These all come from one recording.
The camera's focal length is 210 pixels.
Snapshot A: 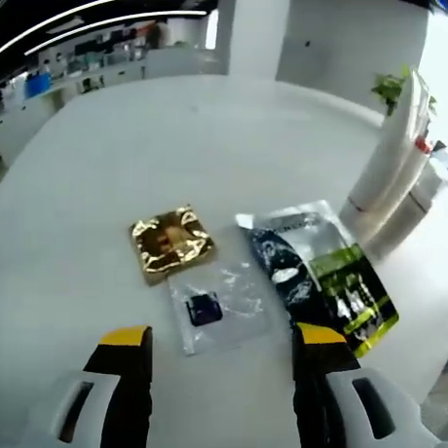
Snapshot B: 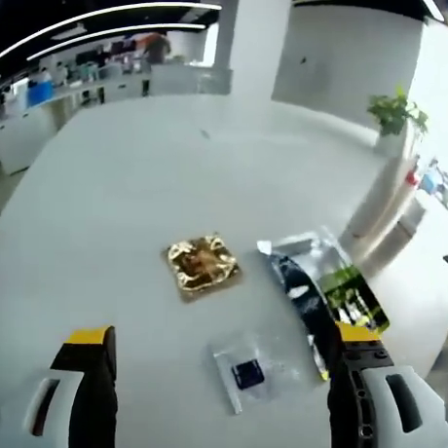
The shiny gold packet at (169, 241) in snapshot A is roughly 2.4 inches across.
